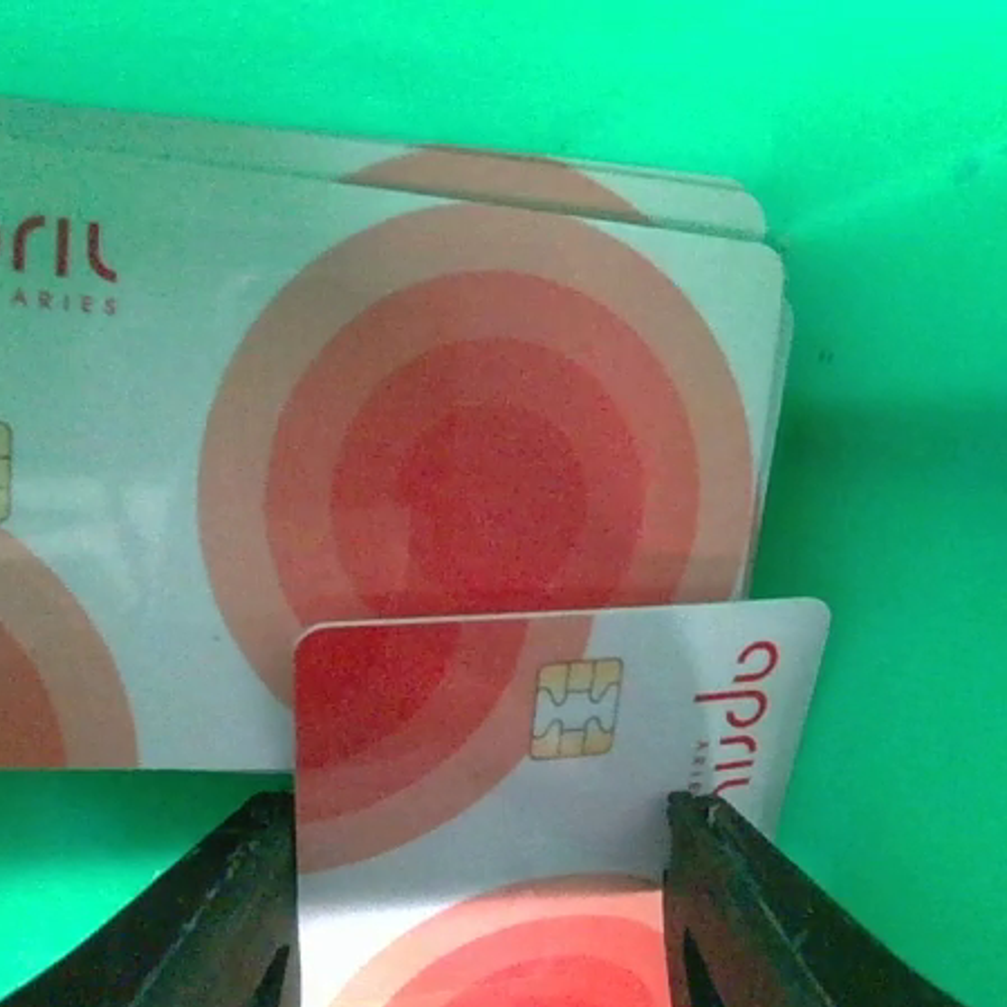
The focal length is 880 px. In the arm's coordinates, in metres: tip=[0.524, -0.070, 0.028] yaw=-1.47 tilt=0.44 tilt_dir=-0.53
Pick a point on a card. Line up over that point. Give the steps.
Card: pixel (490, 761)
Going straight down, the gripper lands at: (492, 842)
Error right in the picture ≈ -0.003 m
Error up in the picture ≈ 0.012 m
Picture right, in the arm's axes = (cos(yaw), sin(yaw)) = (cos(-1.47), sin(-1.47)) = (0.101, -0.995)
Picture up, in the arm's axes = (-sin(yaw), cos(yaw)) = (0.995, 0.101)
Move = error right × picture right + error up × picture up = -0.003 × (0.101, -0.995) + 0.012 × (0.995, 0.101) = (0.012, 0.004) m
Goal = tip + move = (0.524, -0.070) + (0.012, 0.004) = (0.536, -0.066) m
Distance to move = √(0.012² + 0.004²) = 0.013 m
Lined up before the move (within 0.02 m)? 0.013 < 0.02, so yes
